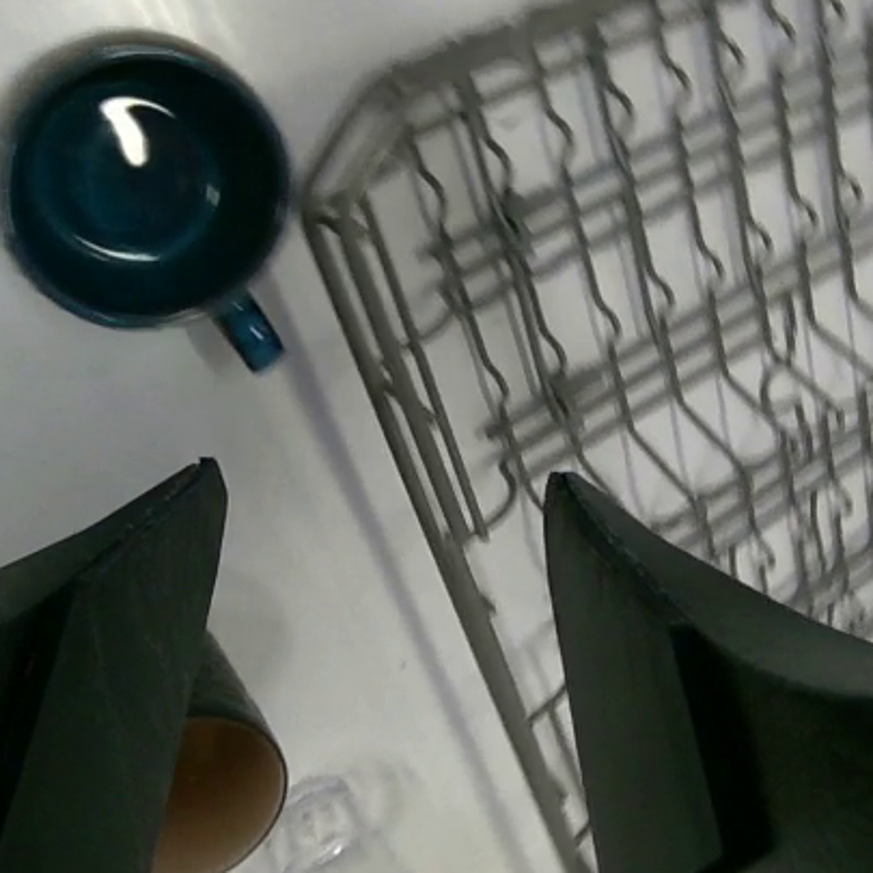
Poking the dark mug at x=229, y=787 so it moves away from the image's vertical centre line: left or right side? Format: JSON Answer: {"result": "right"}
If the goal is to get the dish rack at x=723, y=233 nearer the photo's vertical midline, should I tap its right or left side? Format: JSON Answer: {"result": "right"}
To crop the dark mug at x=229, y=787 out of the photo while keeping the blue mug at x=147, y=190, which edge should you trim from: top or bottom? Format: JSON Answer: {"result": "bottom"}
